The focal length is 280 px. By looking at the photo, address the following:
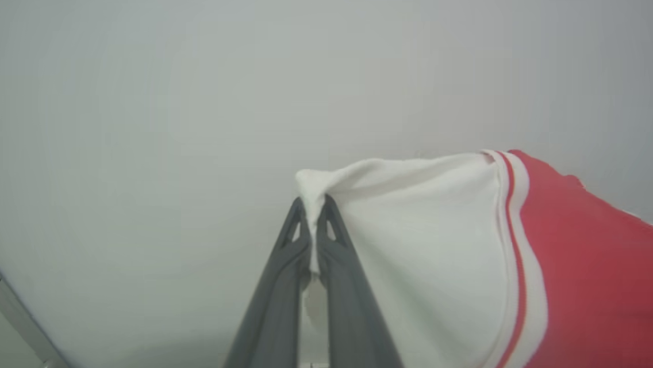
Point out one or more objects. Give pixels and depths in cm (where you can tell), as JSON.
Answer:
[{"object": "white sleeve", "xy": [421, 261]}, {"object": "plain light wall", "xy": [190, 99], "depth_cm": 30.8}]

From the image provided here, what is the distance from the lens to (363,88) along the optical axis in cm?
31.8

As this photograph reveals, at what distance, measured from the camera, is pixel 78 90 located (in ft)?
0.965

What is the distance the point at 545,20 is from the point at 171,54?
15.91 inches

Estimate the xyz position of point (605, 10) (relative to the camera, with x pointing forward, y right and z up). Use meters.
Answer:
(0.295, 0.312, 0.195)

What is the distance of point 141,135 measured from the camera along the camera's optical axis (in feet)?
1.042

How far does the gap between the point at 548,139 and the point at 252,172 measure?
0.383 metres

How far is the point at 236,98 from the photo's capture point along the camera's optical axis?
1.021ft

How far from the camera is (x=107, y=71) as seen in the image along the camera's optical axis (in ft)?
0.950

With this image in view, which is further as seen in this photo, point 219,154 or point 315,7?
point 219,154

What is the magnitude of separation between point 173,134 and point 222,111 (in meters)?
0.063

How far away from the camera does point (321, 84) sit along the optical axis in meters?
0.312

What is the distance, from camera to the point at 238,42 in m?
0.289

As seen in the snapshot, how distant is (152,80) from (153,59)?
0.069 feet

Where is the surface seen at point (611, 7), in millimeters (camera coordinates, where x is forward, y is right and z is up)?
(294, 321, 198)

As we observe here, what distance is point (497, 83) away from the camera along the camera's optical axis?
32.3 cm

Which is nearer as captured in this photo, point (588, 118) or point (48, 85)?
point (48, 85)
